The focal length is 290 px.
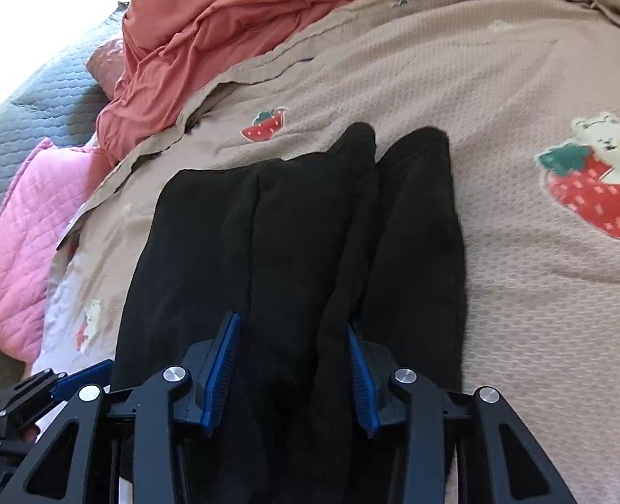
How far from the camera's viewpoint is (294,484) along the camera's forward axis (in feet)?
0.26

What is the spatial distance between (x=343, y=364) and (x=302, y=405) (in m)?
0.02

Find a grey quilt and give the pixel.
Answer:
(3, 118)

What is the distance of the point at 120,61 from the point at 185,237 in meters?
1.12

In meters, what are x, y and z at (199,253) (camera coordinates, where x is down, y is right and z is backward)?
(0.001, -0.059, -0.149)

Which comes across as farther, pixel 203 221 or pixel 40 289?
pixel 40 289

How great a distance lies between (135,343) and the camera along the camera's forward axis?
0.477 ft

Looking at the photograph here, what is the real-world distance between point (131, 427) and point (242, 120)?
1.122 ft

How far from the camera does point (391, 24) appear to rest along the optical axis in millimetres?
242

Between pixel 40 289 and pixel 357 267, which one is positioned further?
pixel 40 289

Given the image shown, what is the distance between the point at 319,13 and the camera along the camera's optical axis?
13.50 inches

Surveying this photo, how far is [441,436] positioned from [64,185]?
92.7 centimetres

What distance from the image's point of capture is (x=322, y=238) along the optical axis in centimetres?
12.2

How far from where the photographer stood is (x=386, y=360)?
0.285 ft

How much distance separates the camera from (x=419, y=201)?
12.2 centimetres

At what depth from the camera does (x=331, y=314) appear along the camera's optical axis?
110mm

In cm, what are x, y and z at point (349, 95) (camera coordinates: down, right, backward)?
(-14.1, 3.8, -23.4)

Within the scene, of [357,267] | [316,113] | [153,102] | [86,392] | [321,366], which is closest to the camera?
[86,392]
